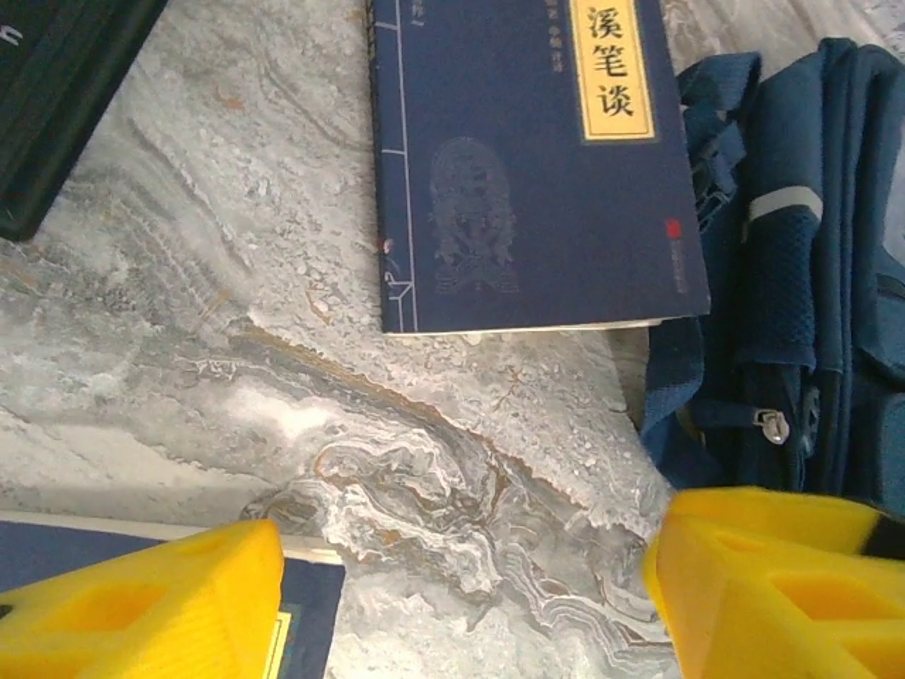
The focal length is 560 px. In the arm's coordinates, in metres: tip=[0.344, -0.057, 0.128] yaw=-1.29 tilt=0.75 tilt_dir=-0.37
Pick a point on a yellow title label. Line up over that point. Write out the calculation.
Yellow title label: at (614, 74)
Where the gripper would land: (306, 480)
Offset right in the image ~ 0.119 m
Offset up in the image ~ 0.169 m
Image right, in the arm's axes = (cos(yaw), sin(yaw)) = (cos(-1.29), sin(-1.29)) = (0.277, -0.961)
Image up, in the arm's axes = (-sin(yaw), cos(yaw)) = (0.961, 0.277)
Move = offset right * image right + offset up * image up = 0.119 * (0.277, -0.961) + 0.169 * (0.961, 0.277) = (0.195, -0.068) m
Target = tip + move = (0.344, -0.057) + (0.195, -0.068) = (0.539, -0.125) m
Distance to move = sqrt(0.195**2 + (-0.068)**2) = 0.207 m
Already lined up (within 0.02 m)? 0.207 >= 0.02, so no
